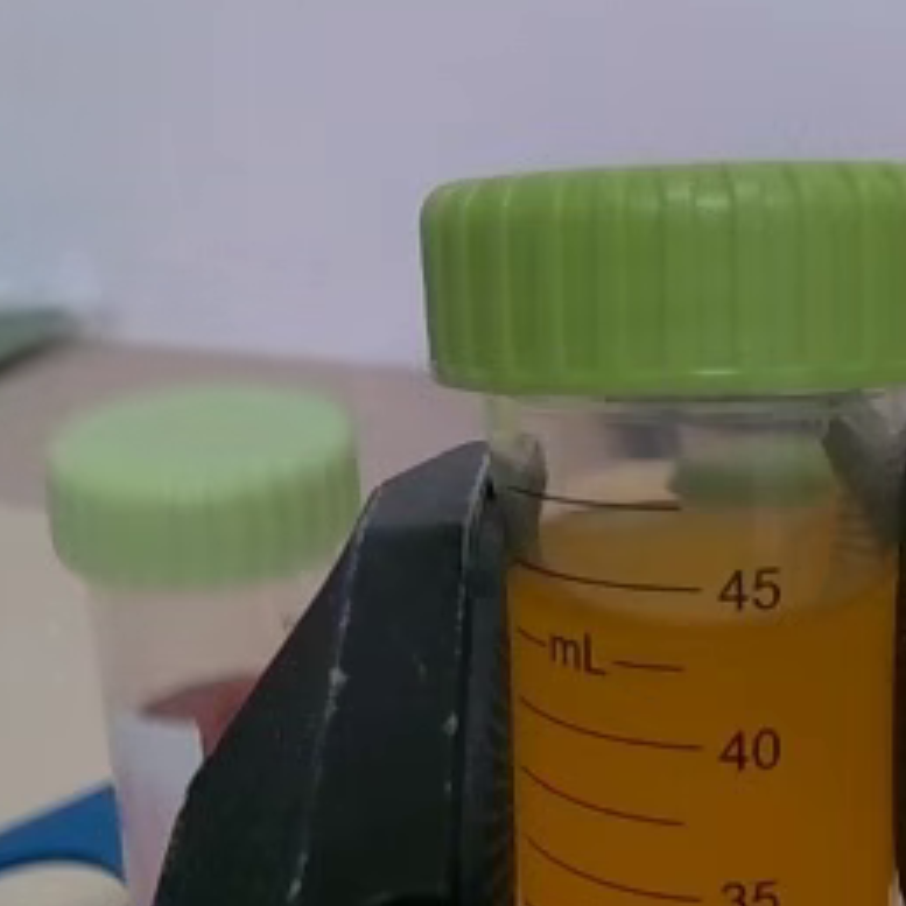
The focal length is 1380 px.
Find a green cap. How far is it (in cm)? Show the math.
Position in the image: (694, 278)
Edge pixels: (698, 167), (703, 394)
Apparent size = sqrt((703 - 698)^2 + (394 - 167)^2) = 227 px
Physical size: about 1.2 cm
Distance = focal length * physical size / apparent size = 1380 * 1.2 / 227 = 7.3 cm
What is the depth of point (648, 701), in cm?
8.2
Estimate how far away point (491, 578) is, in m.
0.082
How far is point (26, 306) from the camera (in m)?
0.698
